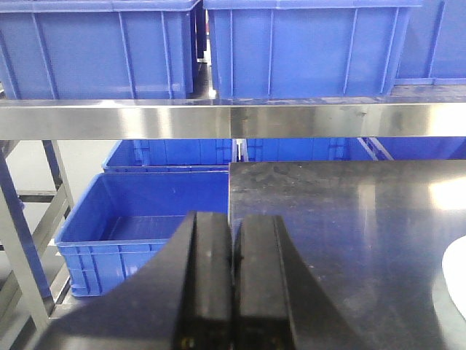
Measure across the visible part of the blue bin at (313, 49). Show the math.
Physical size ≈ 31.5 cm
Edge pixels: (212, 49), (401, 49)
Size in pixels = 401 - 212 = 189 px
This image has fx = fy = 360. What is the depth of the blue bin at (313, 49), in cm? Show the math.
Distance = focal length × physical size / size in pixels = 360 × 31.5 / 189 = 60.0 cm
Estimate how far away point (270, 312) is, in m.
0.072
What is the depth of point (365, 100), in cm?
59.4
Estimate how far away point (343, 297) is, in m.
0.365
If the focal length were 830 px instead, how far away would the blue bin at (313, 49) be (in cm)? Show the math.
Distance = focal length × physical size / size in pixels = 830 × 31.5 / 189 = 138.3 cm
